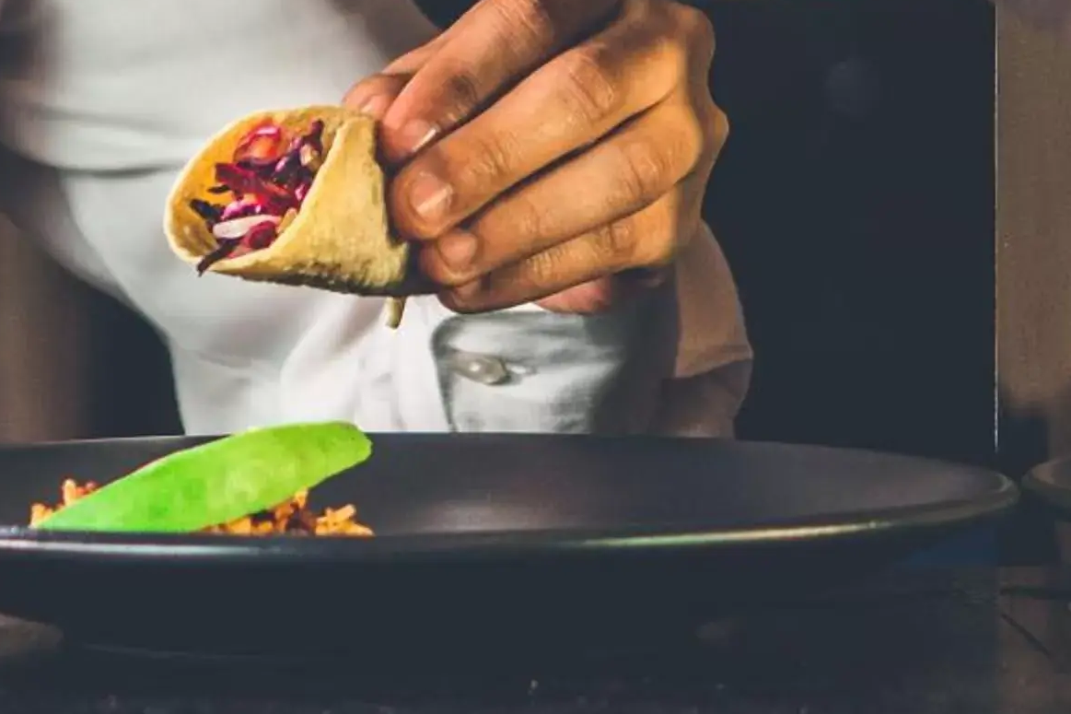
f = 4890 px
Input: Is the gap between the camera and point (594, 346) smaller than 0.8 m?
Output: No.
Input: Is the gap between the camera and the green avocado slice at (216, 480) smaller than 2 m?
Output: Yes.
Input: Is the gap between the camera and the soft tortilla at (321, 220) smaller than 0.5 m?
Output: No.
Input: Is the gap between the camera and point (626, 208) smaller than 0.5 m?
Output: No.
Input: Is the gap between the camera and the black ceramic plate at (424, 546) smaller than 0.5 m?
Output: No.
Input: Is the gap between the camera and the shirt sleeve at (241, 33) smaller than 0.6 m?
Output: No.
